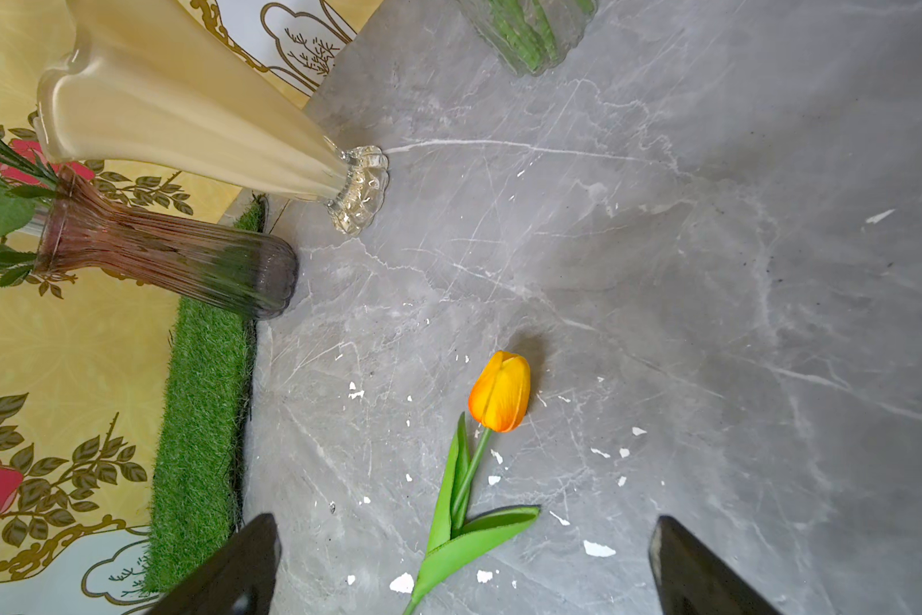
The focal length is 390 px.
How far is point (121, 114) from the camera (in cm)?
24.1
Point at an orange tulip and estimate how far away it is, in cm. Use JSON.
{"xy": [497, 400], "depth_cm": 22.8}
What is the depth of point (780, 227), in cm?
18.1
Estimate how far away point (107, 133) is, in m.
0.247
